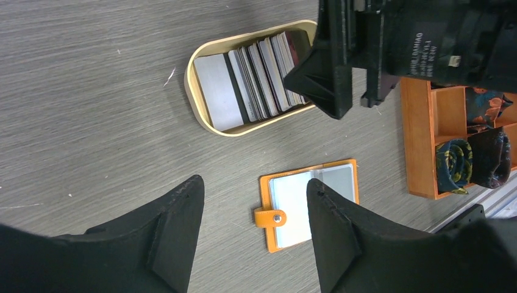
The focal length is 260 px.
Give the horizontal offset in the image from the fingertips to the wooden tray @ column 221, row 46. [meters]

left by 0.038 metres

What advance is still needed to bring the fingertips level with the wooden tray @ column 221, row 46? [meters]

about 0.188 metres

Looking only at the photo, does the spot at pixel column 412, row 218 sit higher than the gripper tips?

no

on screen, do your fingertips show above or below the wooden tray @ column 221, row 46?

below

